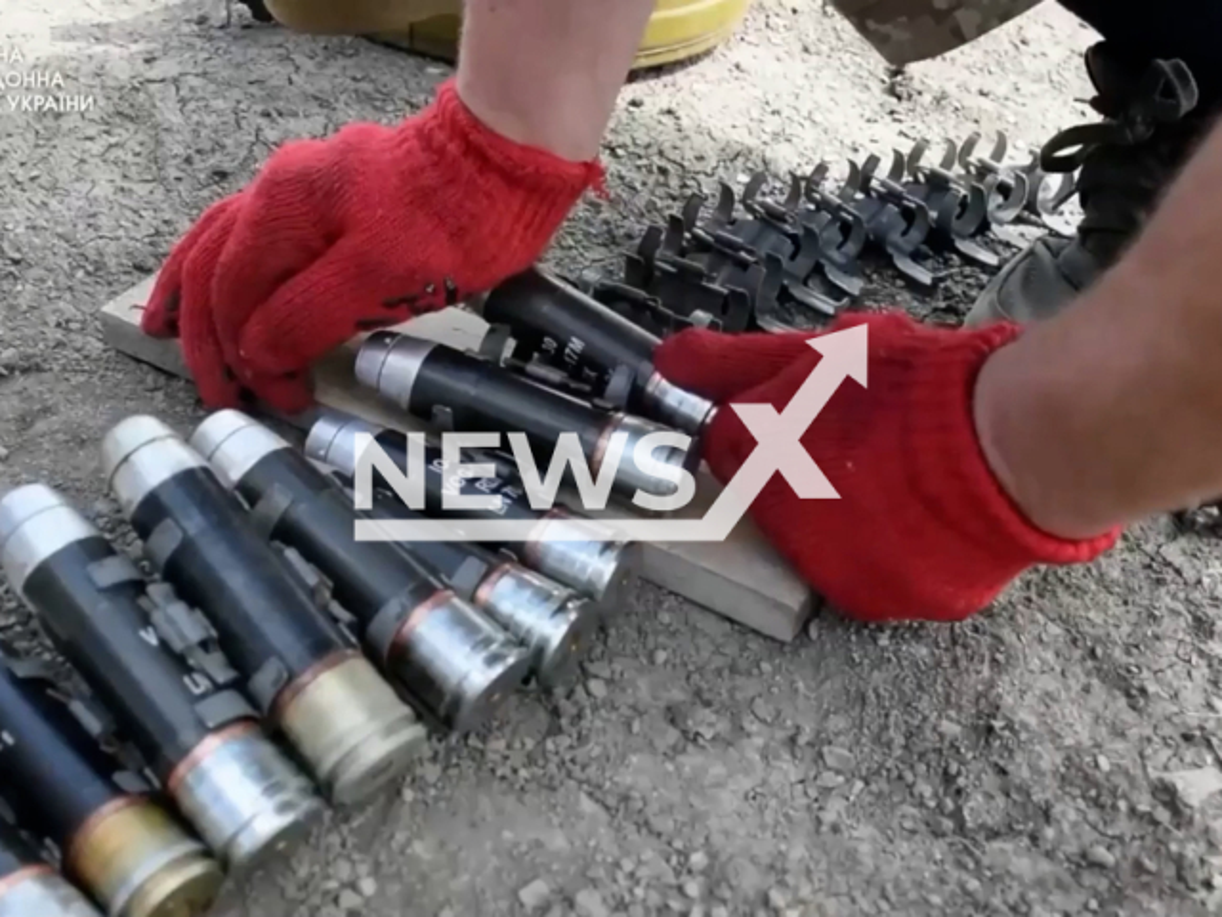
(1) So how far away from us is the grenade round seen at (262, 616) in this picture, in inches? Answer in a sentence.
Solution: In this image, the depth of the grenade round seen at (262, 616) is roughly 30.0 in.
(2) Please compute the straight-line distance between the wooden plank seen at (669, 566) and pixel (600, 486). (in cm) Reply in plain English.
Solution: Straight-line distance, the wooden plank seen at (669, 566) to pixel (600, 486): 4.9 cm.
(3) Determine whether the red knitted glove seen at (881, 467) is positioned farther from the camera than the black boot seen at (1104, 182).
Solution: no
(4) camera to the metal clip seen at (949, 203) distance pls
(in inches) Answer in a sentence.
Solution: The metal clip seen at (949, 203) has a depth from the camera of 43.5 in.
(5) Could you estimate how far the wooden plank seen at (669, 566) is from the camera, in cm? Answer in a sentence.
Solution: The z-distance from the camera to the wooden plank seen at (669, 566) is 86.7 cm.
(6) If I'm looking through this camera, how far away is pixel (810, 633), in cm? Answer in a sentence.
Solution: In this image, the depth of pixel (810, 633) is roughly 86.1 cm.
